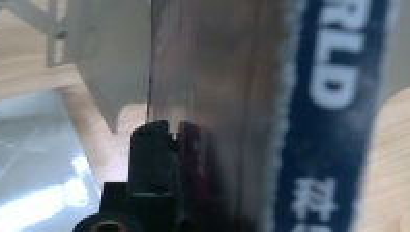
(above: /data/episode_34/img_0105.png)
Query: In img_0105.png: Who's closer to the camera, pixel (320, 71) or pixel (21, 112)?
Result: pixel (320, 71)
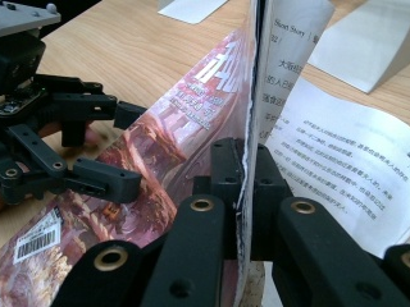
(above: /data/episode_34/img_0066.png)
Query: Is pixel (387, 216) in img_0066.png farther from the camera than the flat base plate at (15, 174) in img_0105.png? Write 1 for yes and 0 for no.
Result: 0
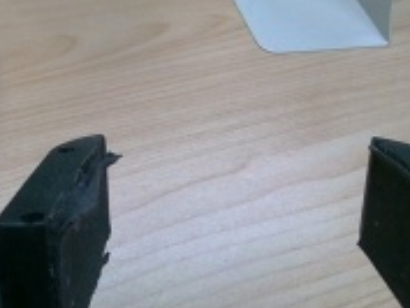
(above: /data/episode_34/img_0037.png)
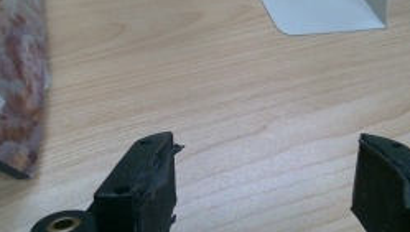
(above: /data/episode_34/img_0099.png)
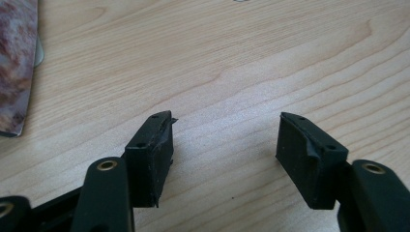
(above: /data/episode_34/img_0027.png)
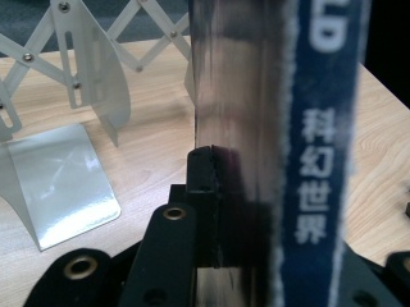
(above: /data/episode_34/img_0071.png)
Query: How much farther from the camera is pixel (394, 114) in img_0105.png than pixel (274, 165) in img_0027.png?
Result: 35.2 cm
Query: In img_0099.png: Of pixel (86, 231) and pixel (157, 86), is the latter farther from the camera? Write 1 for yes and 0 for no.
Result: 1
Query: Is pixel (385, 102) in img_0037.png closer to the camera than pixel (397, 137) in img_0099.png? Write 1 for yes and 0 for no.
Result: 0
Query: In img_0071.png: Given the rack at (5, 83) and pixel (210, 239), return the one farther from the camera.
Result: the rack at (5, 83)
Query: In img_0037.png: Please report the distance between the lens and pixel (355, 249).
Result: 21.1 cm
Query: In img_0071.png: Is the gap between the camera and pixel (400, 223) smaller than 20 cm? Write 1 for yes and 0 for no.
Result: 0
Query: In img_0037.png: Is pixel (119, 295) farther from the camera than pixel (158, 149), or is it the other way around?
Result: pixel (158, 149)
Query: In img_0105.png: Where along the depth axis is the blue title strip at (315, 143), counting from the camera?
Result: 4.1 cm
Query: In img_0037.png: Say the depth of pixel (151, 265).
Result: 18.6 cm
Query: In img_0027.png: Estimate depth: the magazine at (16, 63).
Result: 11.4 cm
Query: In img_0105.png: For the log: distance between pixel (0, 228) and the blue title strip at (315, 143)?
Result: 29.4 cm
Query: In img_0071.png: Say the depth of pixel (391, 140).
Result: 47.5 cm
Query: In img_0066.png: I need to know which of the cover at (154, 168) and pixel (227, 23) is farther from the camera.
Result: pixel (227, 23)
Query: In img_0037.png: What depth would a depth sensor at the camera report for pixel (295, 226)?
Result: 21.1 cm
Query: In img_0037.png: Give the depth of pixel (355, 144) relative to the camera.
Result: 24.7 cm
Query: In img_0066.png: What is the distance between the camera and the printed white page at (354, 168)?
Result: 17.6 cm
